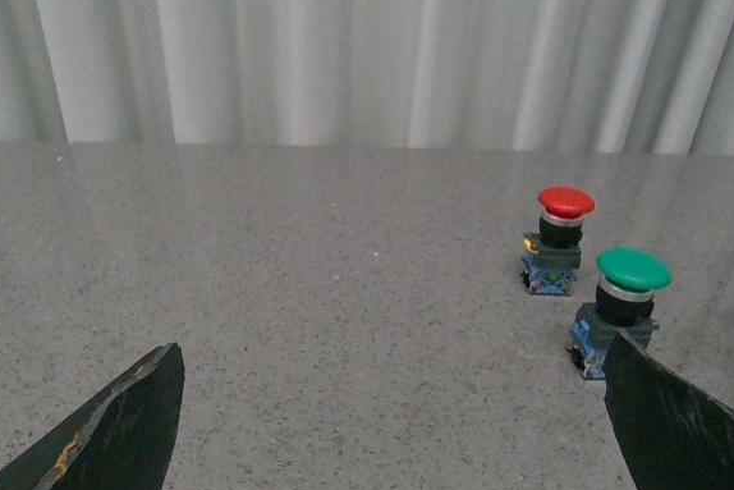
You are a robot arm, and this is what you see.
Along the approach axis only, how far from the fingertips to the green-capped button at (627, 266) in mm? Just the number.

162

How far forward, along the gripper's axis, is the red-capped button at (567, 202) from the tips of the jaws in mm? Just the number.

243

which way to nudge the arm for the red-capped button at (567, 202), left or right

right

Which way must you shift to be aligned with the green-capped button at (627, 266): left or right?

right

